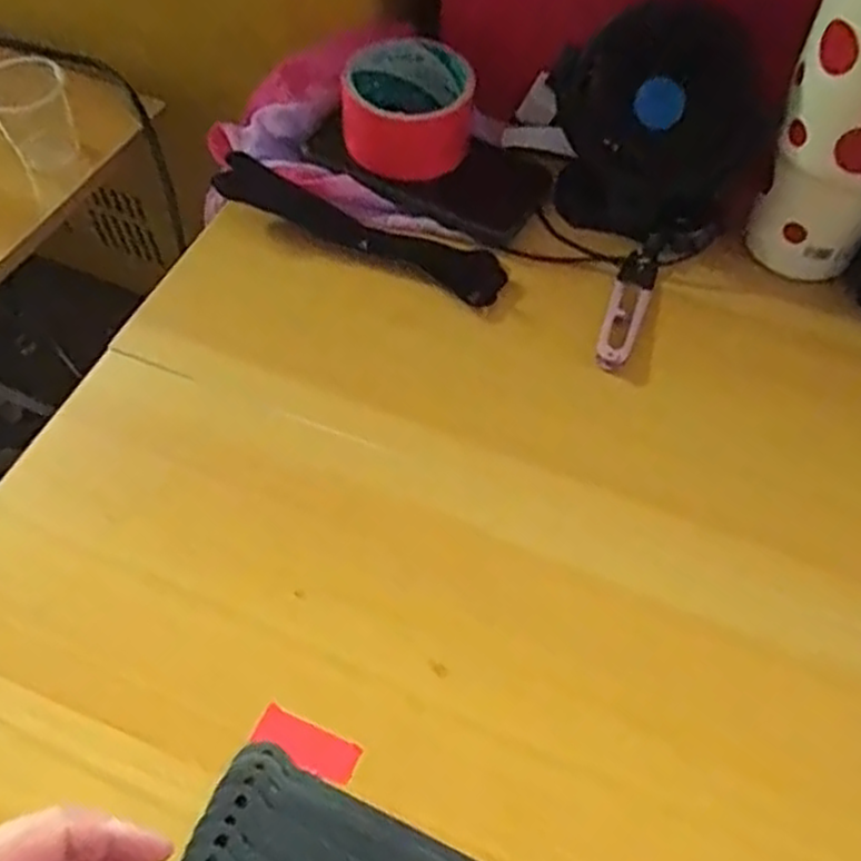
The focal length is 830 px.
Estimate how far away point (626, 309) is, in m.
0.504
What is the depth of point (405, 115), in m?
0.530
